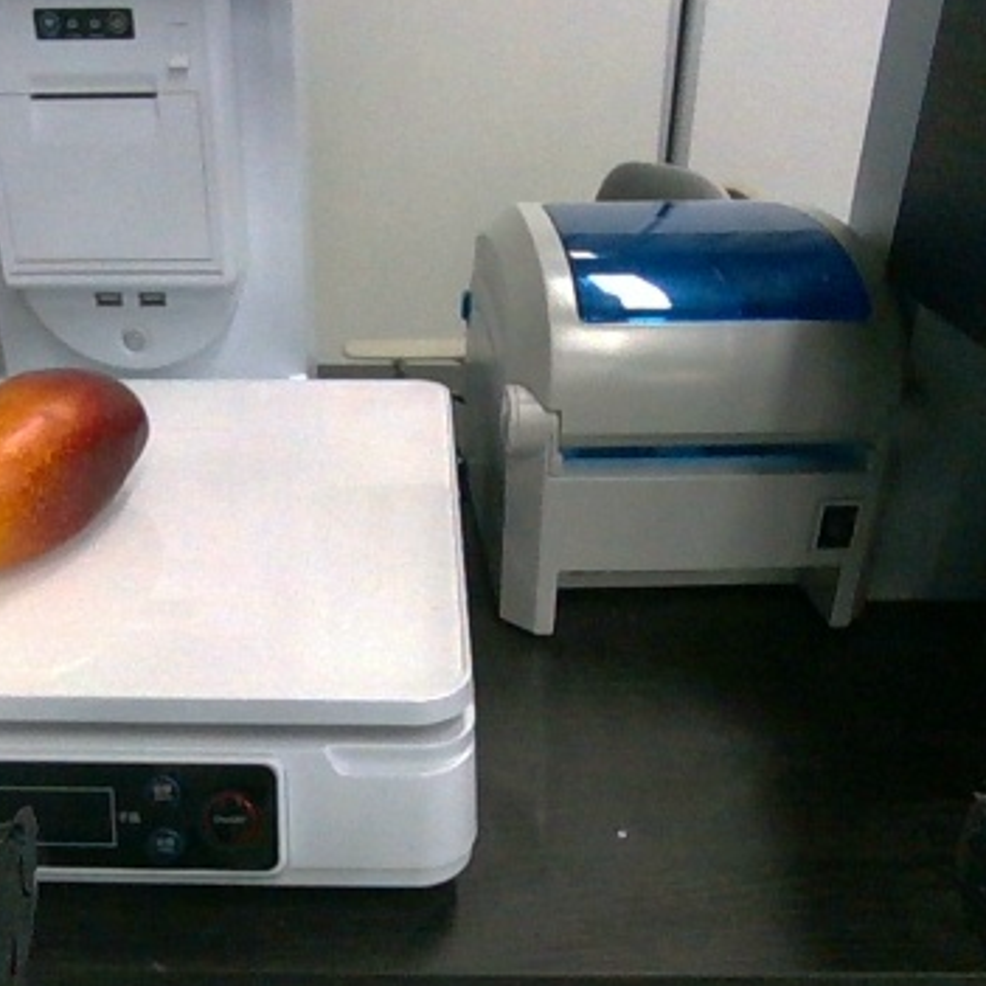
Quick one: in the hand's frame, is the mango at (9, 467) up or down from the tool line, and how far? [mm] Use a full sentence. For the arm to point straight at the mango at (9, 467), its up/down shift in the end effector's frame is 85 mm down.
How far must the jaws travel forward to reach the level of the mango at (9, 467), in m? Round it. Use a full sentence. The approach depth from the fingertips to the mango at (9, 467) is about 0.28 m.
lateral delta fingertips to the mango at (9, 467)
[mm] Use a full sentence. Centering the tool tip on the mango at (9, 467) calls for a sideways translation of 141 mm to the left.
